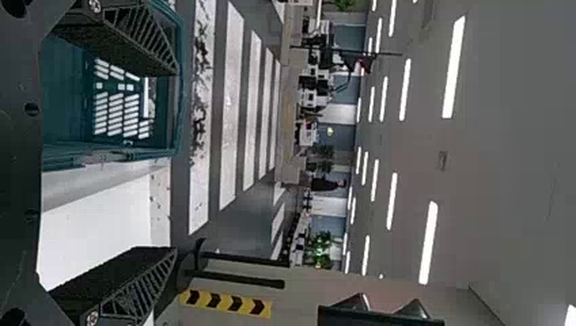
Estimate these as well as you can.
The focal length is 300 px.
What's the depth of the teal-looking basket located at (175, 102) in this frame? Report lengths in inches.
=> 17.7 inches
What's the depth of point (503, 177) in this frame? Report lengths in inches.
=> 102.0 inches
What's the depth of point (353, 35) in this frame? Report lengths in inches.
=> 559.0 inches
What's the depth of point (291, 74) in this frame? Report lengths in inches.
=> 286.7 inches
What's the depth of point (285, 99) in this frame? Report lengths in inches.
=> 279.3 inches
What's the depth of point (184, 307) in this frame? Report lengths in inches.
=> 100.6 inches
